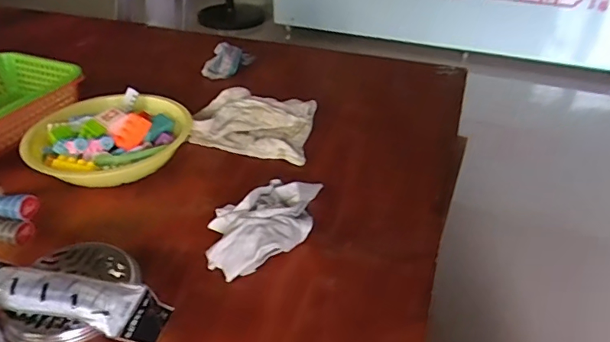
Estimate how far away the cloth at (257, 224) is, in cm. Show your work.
Edges: (206, 251), (321, 190)
Physical size ≈ 17.5 cm
Size in the image = √((321 − 206)² + (251 − 190)²) = 130 px
Focal length ≈ 470 px
Distance = focal length × physical size ÷ size in the image = 470 × 17.5 ÷ 130 = 63.3 cm
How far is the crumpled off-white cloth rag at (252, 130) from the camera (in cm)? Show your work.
Edges: (195, 113), (310, 134)
Physical size ≈ 21.3 cm
Size in the image = √((310 − 195)² + (134 − 113)²) = 117 px
Distance = focal length × physical size ÷ size in the image = 470 × 21.3 ÷ 117 = 85.6 cm
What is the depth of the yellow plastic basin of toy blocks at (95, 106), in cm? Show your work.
Edges: (20, 140), (185, 140)
Physical size ≈ 27.2 cm
Size in the image = 185 − 20 = 165 px
Distance = focal length × physical size ÷ size in the image = 470 × 27.2 ÷ 165 = 77.5 cm
